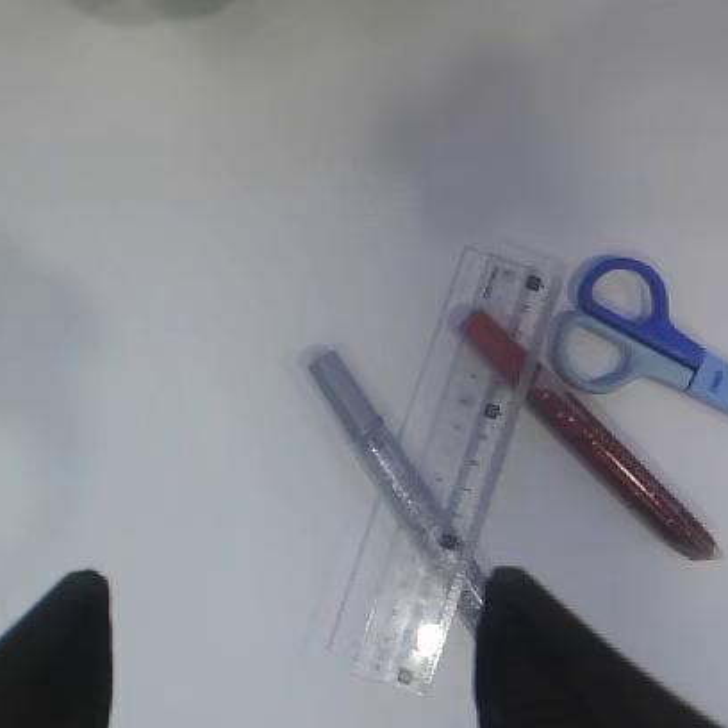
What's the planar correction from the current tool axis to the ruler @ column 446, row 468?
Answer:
right 2.3 in and down 2.7 in
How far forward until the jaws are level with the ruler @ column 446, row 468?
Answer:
about 7.7 in
